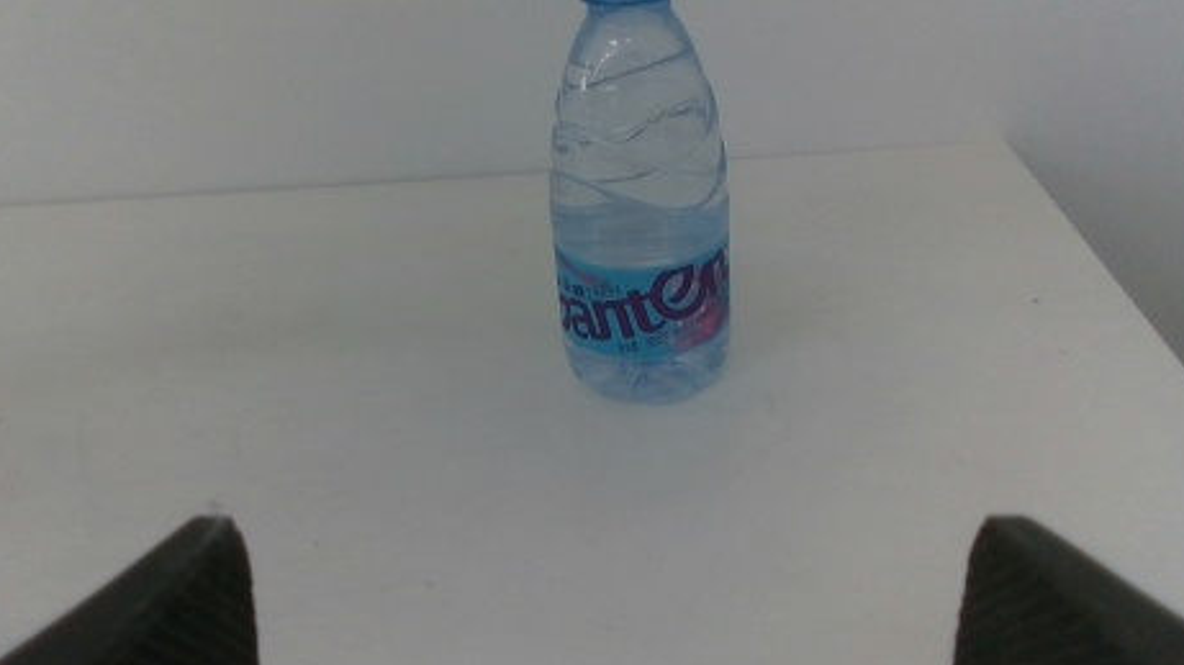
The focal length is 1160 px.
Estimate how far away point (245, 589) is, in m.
0.12
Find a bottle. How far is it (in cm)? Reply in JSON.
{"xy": [638, 165], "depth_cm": 39.2}
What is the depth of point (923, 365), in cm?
45.2
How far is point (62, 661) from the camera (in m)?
0.09
